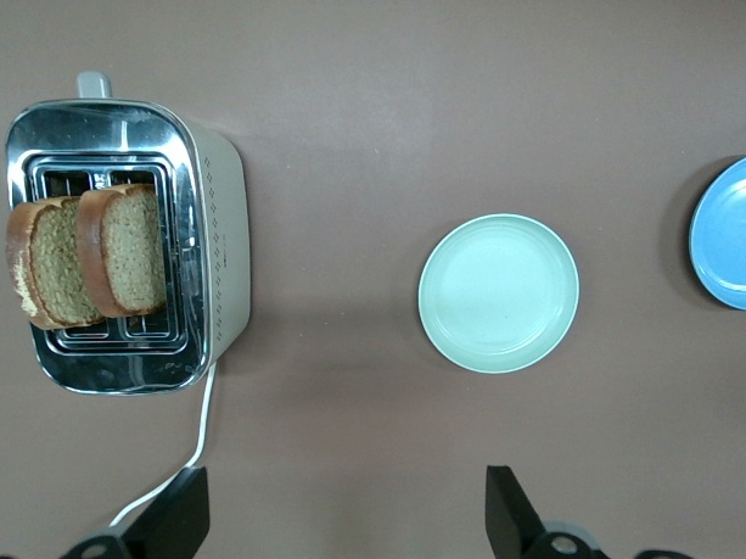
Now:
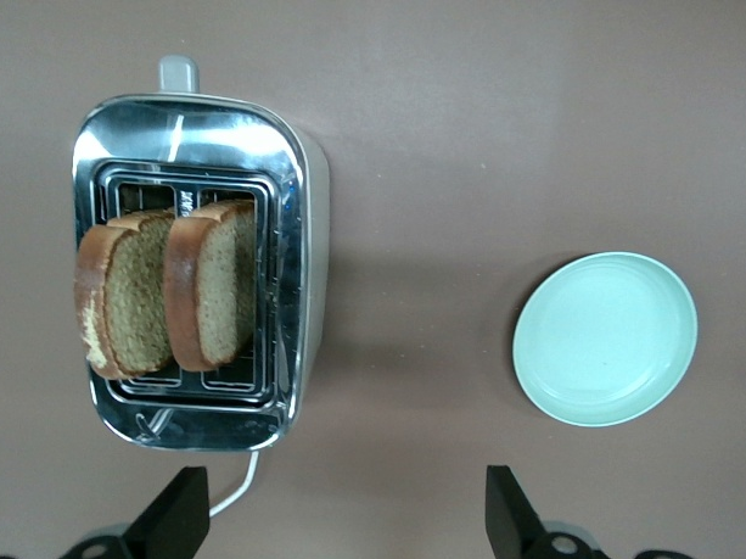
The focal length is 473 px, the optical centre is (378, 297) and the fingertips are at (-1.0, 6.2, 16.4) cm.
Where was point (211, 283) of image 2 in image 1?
[120, 243]
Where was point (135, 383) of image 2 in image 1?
[70, 337]
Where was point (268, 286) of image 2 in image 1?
[173, 248]
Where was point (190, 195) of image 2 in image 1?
[102, 177]
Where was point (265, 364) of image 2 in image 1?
[177, 313]
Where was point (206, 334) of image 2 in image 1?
[117, 283]
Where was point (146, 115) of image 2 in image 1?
[61, 115]
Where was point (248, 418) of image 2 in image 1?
[167, 360]
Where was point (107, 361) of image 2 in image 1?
[38, 309]
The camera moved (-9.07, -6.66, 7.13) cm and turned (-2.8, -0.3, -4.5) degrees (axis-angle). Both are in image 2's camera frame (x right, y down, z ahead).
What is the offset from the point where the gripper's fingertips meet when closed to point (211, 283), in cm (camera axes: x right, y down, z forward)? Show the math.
In image 1: (120, 243)
Lens distortion: small
Corrected for the turn = (120, 243) rotated by (2.8, 0.3, 4.5) degrees = (127, 199)
Parallax in x = 127 − 211 = -84 px
Pixels from centre = 127 − 378 = -251 px
Depth = (focal length × move right − pixels from centre × move ahead) ÷ parallax = (473 × (-9.07) − (-251) × 7.13) ÷ (-84) = (-4290.11 − (-1789.63)) ÷ (-84) = -2500.48 ÷ (-84) = 29.8 cm
Right of the camera = (x − centre x) × depth ÷ focal length = (211 − 378) × 29.8 ÷ 473 = -10.5 cm
Down from the camera = (y − centre y) × depth ÷ focal length = (283 − 297) × 29.8 ÷ 473 = -0.9 cm
From the fingertips = (right, down, depth) − fingertips = (-10.5, -0.9, 29.8) − (-1.0, 6.2, 16.4) = (-9.5, -7.1, 13.4) cm
Between the fingers? no
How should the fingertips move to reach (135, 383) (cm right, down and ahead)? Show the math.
In image 1: (70, 337)
Lens distortion: small
Corrected for the turn = (70, 337) rotated by (2.8, 0.3, 4.5) degrees = (73, 290)
Parallax in y = 290 − 383 = -93 px
Pixels from centre = 290 − 297 = -7 px
Depth = (focal length × move down − pixels from centre × move ahead) ÷ parallax = (473 × (-6.66) − (-7) × 7.13) ÷ (-93) = (-3150.18 − (-49.91)) ÷ (-93) = -3100.27 ÷ (-93) = 33.3 cm
Right of the camera ≈ -17.3 cm
Down from the camera ≈ 6.1 cm
From the fingertips = (right, down, depth) − fingertips = (-17.3, 6.1, 33.3) − (-1.0, 6.2, 16.4) = (-16.3, -0.1, 16.9) cm
Between the fingers? no
